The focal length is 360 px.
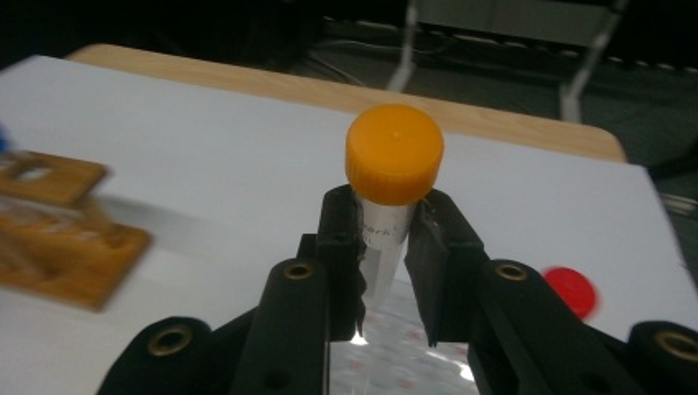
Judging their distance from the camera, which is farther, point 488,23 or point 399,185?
point 488,23

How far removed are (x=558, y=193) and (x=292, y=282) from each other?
34.7 cm

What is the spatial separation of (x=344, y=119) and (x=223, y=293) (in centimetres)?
24.1

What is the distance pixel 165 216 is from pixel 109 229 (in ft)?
0.186

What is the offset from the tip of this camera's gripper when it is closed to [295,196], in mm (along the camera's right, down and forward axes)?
(-59, -7, 224)

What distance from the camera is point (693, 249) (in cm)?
104.0

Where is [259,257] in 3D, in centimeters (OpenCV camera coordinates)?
(-7.2, 4.9, 29.0)

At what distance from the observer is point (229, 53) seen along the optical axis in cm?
150.2

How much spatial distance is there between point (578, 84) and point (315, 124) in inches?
58.99

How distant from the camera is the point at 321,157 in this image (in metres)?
0.375

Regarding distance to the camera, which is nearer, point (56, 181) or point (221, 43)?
point (56, 181)

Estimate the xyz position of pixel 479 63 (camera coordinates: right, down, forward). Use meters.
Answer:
(0.666, -0.679, 1.809)

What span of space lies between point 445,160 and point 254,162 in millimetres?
198

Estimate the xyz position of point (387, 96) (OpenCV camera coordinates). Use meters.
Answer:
(0.054, -0.139, 0.495)

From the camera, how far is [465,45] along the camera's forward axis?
6.334 ft

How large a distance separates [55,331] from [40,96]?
1.164 ft

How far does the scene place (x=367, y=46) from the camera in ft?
6.223

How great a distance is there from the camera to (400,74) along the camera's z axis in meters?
1.645

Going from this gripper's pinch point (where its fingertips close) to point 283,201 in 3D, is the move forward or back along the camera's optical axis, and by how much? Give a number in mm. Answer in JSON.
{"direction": "forward", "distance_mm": 220}

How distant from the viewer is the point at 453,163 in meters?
0.370

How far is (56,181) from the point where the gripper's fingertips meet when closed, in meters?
0.226

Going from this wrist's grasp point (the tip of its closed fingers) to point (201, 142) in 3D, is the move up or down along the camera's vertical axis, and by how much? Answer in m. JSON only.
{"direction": "up", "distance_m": 0.066}

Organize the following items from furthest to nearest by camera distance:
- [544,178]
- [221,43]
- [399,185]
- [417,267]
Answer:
[221,43], [544,178], [417,267], [399,185]

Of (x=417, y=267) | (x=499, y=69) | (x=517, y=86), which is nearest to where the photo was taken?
(x=417, y=267)

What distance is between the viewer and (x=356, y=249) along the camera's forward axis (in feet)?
0.257

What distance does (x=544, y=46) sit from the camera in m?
1.844

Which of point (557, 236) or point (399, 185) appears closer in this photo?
point (399, 185)
